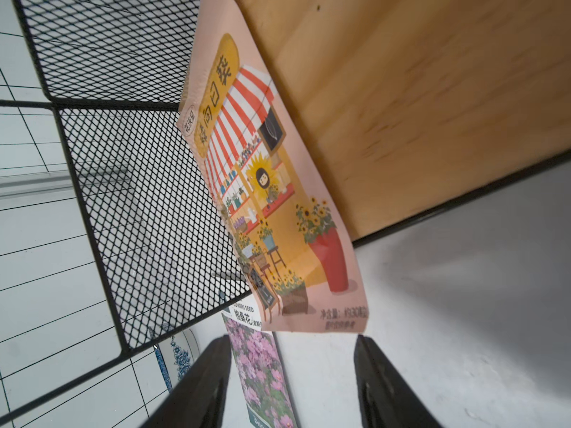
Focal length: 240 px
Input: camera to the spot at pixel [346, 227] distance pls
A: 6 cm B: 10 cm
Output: B
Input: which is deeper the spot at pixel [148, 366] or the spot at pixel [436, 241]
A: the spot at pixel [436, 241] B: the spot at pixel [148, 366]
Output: B
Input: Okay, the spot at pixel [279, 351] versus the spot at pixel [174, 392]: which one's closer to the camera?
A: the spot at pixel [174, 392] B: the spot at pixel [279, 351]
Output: A
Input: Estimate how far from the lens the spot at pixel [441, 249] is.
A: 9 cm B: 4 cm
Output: A
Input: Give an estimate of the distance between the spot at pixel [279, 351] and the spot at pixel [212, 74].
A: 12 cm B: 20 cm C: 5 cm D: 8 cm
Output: B
